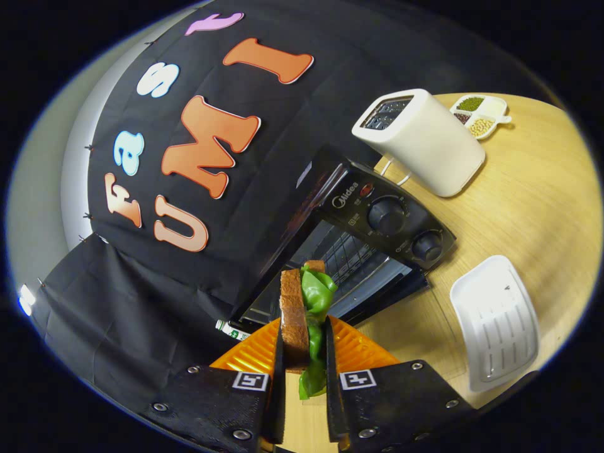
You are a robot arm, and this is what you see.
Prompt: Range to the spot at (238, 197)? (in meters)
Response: 0.677 m

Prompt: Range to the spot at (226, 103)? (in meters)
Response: 0.492 m

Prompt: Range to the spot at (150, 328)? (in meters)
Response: 0.661 m

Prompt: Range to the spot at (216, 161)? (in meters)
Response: 0.604 m

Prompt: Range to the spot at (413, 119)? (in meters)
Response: 0.184 m

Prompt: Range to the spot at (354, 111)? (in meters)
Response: 0.491 m

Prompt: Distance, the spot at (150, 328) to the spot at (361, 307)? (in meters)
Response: 0.991 m

